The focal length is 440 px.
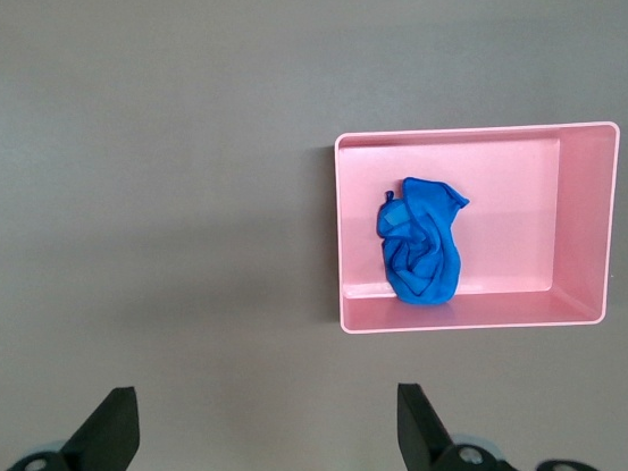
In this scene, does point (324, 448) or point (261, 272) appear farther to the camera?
point (324, 448)

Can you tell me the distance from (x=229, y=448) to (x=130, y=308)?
268 millimetres

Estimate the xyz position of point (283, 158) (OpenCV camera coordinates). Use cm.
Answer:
(-4.2, -10.5, 59.6)

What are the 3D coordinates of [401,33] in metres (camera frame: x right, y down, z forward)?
(0.113, -0.261, 0.568)

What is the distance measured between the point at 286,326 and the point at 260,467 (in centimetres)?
23.8

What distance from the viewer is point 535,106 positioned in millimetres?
587

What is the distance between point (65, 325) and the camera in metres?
0.636

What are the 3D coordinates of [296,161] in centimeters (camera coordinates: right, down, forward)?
(-2.4, -10.0, 59.7)

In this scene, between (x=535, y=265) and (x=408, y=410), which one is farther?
(x=535, y=265)

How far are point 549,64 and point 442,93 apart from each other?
0.141 meters

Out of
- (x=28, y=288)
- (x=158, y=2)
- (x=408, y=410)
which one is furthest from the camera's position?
(x=28, y=288)

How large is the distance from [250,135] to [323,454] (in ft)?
1.614

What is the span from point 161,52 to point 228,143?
0.147 metres

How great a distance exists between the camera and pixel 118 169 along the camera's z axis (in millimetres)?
596

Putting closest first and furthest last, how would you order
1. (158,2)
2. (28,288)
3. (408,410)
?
(408,410)
(158,2)
(28,288)

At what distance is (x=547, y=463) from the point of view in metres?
0.102

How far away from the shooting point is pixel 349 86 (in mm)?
580

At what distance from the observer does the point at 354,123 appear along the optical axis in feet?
1.932

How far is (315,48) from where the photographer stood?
570mm

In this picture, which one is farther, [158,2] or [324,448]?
[324,448]

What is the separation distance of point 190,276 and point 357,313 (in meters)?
0.242

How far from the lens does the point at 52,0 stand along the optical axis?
55.5cm

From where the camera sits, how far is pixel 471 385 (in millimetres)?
659
